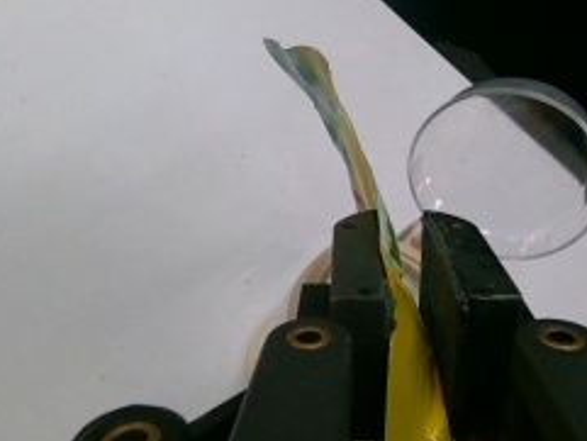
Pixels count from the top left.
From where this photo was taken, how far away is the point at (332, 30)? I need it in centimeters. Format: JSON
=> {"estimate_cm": 43.8}
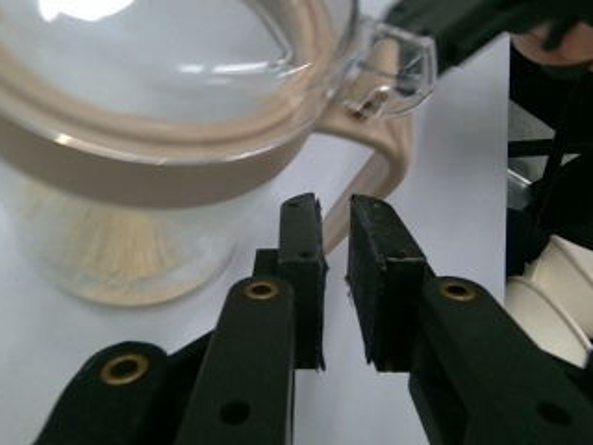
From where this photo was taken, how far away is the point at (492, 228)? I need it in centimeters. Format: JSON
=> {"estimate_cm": 22.6}
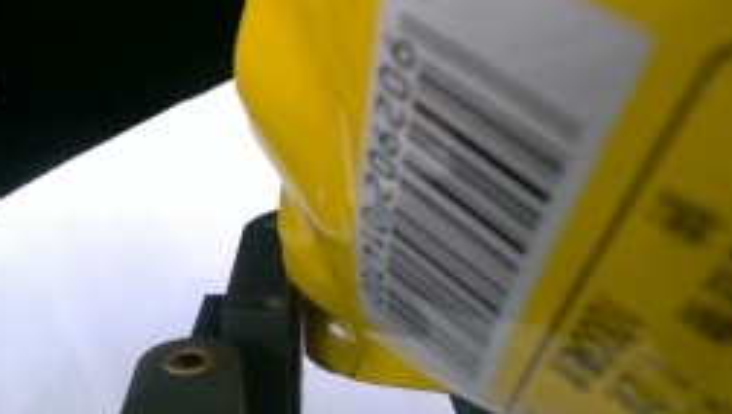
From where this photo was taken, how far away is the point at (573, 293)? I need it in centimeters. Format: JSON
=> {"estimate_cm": 4.9}
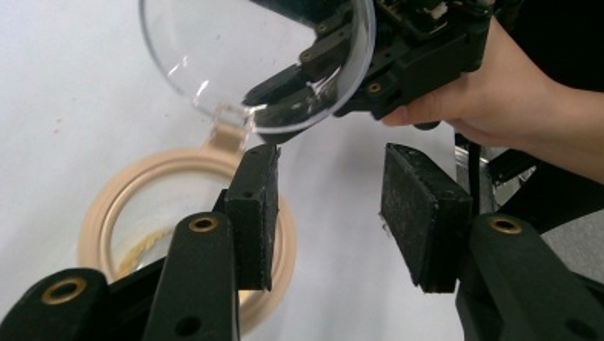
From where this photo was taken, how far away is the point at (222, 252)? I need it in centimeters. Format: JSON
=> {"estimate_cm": 6.5}
